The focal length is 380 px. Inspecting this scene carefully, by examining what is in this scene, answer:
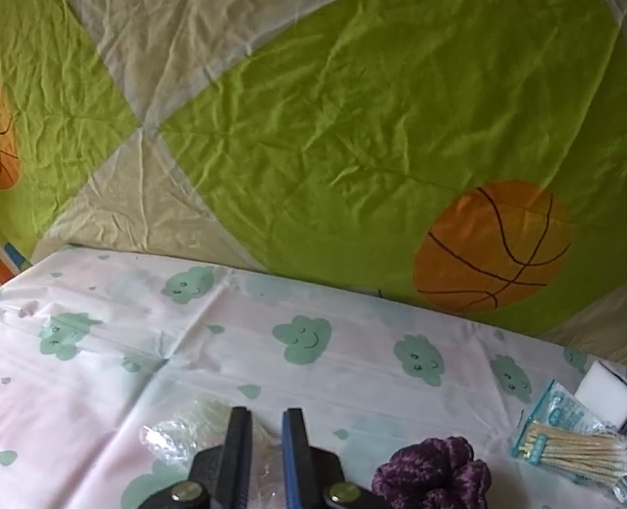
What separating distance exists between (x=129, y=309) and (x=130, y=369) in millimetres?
78

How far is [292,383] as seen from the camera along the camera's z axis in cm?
23.6

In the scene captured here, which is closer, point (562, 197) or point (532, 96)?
point (532, 96)

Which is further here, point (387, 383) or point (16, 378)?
point (387, 383)

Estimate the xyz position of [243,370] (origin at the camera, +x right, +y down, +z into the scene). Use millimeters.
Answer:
(-46, 77, 238)

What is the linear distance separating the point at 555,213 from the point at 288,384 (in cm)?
26.6

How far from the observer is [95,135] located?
29.7 centimetres

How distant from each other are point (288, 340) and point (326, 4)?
0.859 feet

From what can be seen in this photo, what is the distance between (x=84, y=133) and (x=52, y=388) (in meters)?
0.238

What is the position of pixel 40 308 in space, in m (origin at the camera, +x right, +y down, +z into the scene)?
(-0.229, 0.036, 0.256)

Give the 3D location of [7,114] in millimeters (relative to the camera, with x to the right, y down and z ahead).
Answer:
(-322, -178, 293)

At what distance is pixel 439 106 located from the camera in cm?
26.0

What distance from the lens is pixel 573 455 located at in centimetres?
18.5

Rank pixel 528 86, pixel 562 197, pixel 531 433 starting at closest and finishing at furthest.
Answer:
pixel 531 433 < pixel 528 86 < pixel 562 197

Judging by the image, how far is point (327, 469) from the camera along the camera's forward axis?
86 millimetres

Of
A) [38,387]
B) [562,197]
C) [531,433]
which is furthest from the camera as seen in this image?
[562,197]

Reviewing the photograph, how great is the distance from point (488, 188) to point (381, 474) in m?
0.229

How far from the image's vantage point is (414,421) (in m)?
0.222

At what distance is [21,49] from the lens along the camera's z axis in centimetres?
25.7

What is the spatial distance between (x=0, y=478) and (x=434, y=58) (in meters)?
0.381

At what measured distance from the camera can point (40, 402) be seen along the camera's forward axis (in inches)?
6.61

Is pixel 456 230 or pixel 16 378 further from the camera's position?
pixel 456 230

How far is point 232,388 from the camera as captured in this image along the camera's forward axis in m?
0.220
